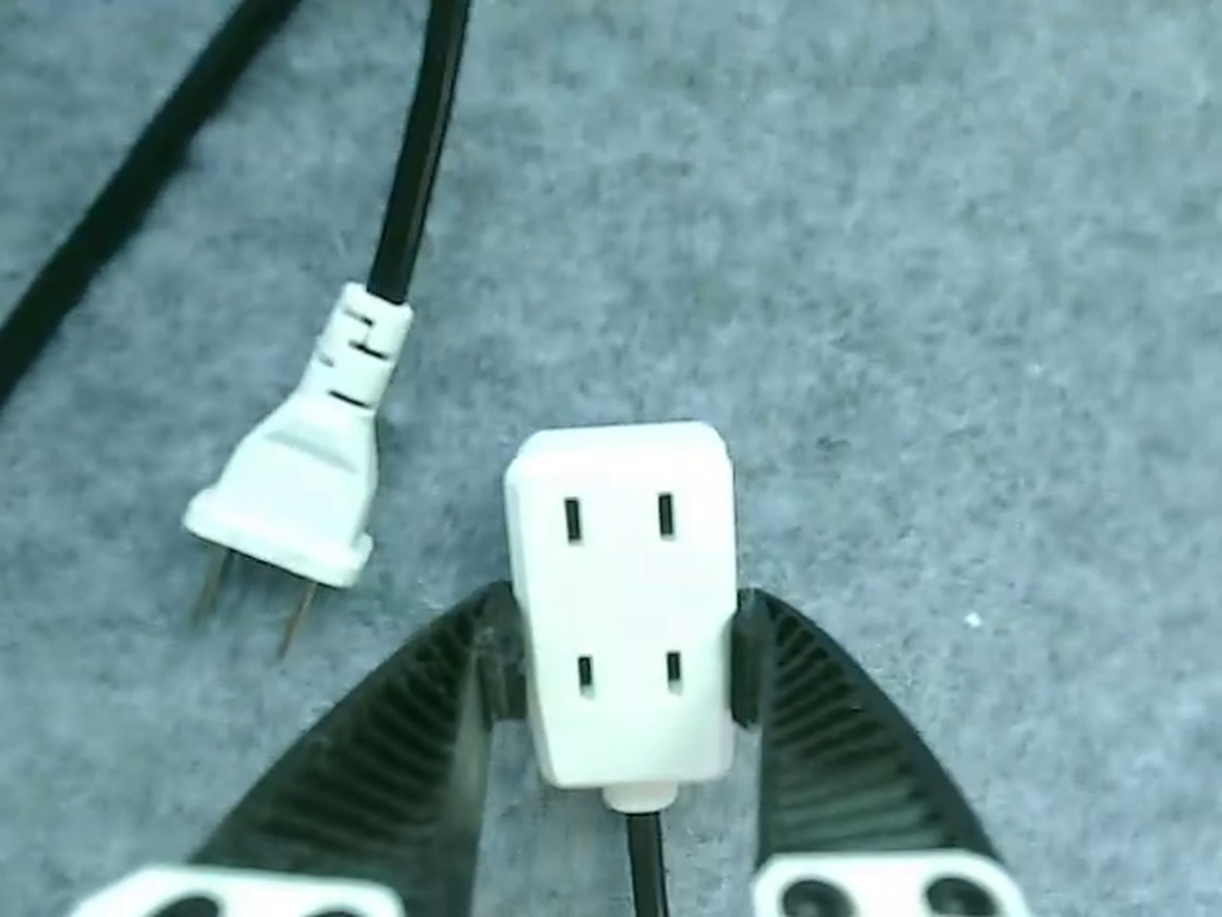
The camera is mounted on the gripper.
**How long do you think the white outlet socket at (623, 543) is?**
49 millimetres

**Grasp planning: width of the white outlet socket at (623, 543)?**
28 millimetres

**What distance is the white two-prong plug at (287, 490) from the camera at?**
113 millimetres

